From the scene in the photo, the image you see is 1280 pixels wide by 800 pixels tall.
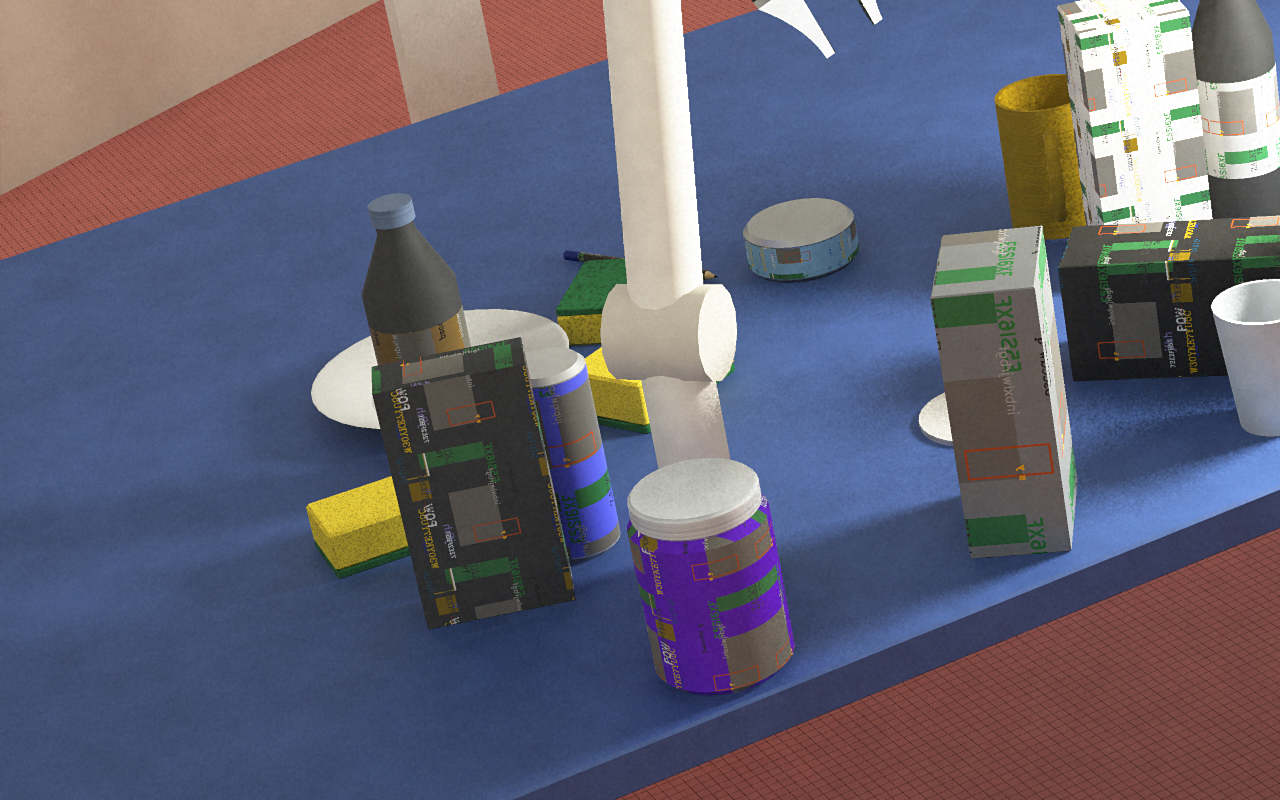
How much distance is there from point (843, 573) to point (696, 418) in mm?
143

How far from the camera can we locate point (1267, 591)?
3.488 metres

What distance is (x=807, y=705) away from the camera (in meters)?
1.994

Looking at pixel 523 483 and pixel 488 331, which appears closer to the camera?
pixel 523 483

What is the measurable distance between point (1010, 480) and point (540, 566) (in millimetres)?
302

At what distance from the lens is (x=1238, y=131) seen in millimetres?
2414

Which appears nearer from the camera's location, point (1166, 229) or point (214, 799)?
point (214, 799)

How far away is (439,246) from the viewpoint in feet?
8.838

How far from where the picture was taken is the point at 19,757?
207.0 centimetres

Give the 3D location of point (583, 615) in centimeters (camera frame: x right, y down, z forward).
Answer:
(-3.6, 13.6, 210.4)

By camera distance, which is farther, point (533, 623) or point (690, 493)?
point (533, 623)

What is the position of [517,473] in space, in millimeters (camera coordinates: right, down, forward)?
(-76, 46, 2082)

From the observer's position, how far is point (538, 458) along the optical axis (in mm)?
2079

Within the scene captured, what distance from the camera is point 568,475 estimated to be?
213.8 cm

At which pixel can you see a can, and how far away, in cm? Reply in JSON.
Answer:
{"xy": [574, 451], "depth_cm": 213.3}

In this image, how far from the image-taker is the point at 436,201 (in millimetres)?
2783

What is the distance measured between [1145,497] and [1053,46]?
2.703 feet

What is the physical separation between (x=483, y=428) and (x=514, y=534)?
0.077 m
